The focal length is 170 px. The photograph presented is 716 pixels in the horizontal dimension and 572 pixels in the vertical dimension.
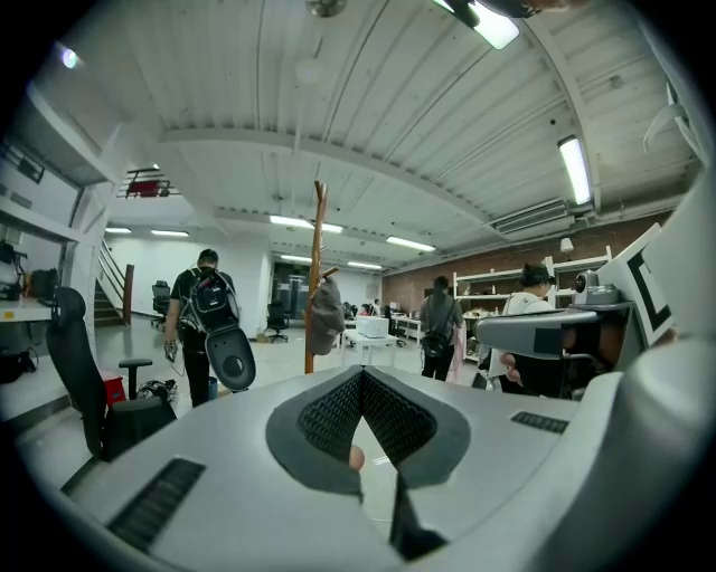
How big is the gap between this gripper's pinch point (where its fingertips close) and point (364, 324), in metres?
2.199

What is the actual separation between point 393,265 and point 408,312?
1534 mm

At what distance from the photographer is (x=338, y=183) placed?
2228 millimetres

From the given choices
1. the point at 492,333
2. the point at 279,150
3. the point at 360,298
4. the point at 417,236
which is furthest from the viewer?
the point at 360,298

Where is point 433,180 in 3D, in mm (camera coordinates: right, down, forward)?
(992, -1438, 2001)

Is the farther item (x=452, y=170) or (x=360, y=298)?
(x=360, y=298)

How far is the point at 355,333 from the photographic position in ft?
8.114

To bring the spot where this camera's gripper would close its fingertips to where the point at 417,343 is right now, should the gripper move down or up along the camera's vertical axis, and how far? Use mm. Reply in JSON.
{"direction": "down", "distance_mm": 1599}

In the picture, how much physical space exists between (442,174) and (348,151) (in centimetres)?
123.7

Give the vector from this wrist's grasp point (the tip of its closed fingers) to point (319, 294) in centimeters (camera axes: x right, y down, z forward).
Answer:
(-14.5, -2.2, 43.5)

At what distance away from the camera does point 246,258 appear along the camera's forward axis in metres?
3.922

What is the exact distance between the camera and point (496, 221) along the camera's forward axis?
2.479 meters

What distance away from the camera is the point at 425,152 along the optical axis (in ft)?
5.093

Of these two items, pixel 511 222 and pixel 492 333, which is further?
pixel 511 222

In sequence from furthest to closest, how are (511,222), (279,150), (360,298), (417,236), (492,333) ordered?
(360,298)
(417,236)
(511,222)
(279,150)
(492,333)

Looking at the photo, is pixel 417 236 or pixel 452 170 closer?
pixel 452 170

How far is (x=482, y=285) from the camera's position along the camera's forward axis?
3210 mm

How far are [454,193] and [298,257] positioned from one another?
4.495 metres

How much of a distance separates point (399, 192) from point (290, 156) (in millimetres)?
1601

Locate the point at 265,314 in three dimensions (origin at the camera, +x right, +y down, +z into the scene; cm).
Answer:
(-288.4, 90.0, 468.2)

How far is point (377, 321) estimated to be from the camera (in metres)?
2.182

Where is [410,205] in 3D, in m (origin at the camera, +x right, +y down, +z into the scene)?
(0.827, -1.356, 2.645)

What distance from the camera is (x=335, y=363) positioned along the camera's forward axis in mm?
3032

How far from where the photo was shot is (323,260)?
5.062m

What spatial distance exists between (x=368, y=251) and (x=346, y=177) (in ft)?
10.684

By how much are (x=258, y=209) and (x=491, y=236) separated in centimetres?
502.0

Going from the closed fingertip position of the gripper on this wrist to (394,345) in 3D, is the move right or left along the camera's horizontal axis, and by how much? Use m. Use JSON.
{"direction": "right", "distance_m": 0.438}
